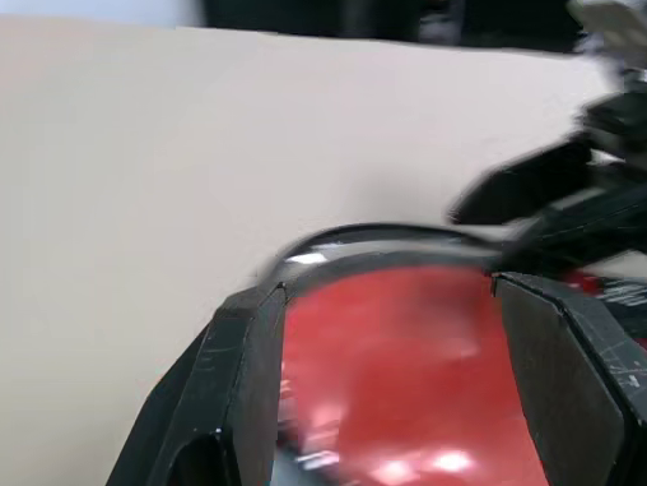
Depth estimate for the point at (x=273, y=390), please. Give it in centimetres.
about 8.6 cm
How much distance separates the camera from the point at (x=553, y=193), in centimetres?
about 21.8 cm
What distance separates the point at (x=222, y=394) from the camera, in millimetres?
about 64 mm
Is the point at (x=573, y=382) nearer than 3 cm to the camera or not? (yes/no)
no
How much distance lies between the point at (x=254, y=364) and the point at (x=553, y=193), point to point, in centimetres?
about 18.7 cm
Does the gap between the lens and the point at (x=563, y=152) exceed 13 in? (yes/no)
no
